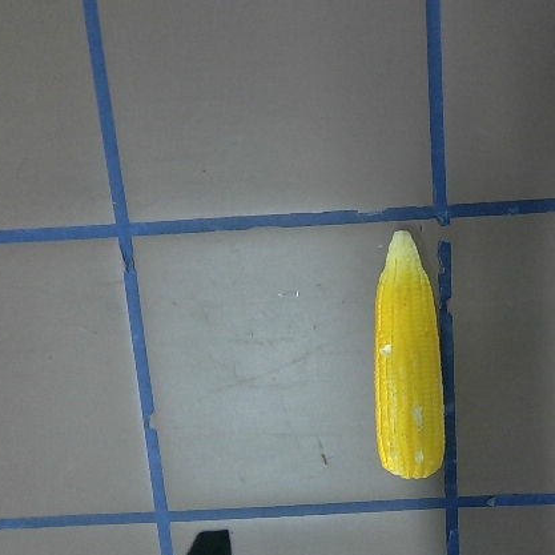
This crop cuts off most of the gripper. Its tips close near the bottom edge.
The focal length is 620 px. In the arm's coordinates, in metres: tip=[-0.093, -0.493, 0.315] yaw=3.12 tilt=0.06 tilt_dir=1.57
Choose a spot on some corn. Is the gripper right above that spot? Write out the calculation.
Corn: pixel (410, 361)
Spot straight below the gripper: (386, 336)
Offset right in the picture ≈ 0.016 m
Offset up in the picture ≈ -0.018 m
Picture right, in the arm's axes = (cos(yaw), sin(yaw)) = (cos(3.12), sin(3.12)) = (-1.000, 0.022)
Picture up, in the arm's axes = (-sin(yaw), cos(yaw)) = (-0.022, -1.000)
Move = offset right × picture right + offset up × picture up = 0.016 × (-1.000, 0.022) + (-0.018) × (-0.022, -1.000) = (-0.016, 0.018) m
Goal = tip + move = (-0.093, -0.493) + (-0.016, 0.018) = (-0.109, -0.475) m
Length of the move = √((-0.016)² + 0.018²) = 0.024 m
Lined up (within 0.02 m)? 0.024 ≥ 0.02, so no
